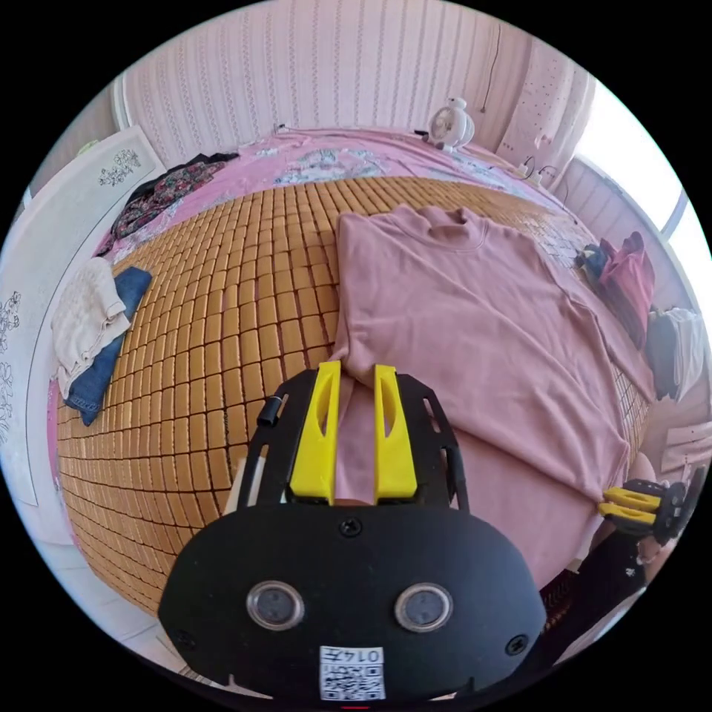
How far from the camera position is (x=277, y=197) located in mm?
301

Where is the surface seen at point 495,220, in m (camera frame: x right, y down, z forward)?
(0.275, -0.286, 0.308)

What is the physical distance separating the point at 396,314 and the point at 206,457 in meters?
0.22

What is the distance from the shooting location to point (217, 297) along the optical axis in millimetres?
206

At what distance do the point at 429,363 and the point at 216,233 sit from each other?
1.245 ft

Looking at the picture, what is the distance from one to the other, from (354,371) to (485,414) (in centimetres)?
12.5

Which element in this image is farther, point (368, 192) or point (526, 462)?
point (368, 192)

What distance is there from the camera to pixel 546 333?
0.20 meters

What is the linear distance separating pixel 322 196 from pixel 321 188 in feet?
0.16

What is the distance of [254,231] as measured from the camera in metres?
0.25

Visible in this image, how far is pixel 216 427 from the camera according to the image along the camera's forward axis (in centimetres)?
15.4

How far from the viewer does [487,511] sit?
13.3 centimetres

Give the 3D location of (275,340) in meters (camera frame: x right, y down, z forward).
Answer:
(-0.079, -0.021, 0.187)

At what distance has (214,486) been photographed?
13.4 cm

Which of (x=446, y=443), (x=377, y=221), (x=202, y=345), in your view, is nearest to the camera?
(x=446, y=443)

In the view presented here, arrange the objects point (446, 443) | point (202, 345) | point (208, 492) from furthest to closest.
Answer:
point (202, 345)
point (208, 492)
point (446, 443)

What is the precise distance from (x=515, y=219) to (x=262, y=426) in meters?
0.59

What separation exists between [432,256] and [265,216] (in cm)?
27.2

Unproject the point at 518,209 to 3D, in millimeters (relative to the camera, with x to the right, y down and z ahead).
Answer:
(420, -404, 360)

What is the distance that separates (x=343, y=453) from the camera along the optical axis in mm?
146

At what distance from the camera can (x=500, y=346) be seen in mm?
193

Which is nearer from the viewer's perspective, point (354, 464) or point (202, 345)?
point (354, 464)

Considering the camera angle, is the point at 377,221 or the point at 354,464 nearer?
the point at 354,464
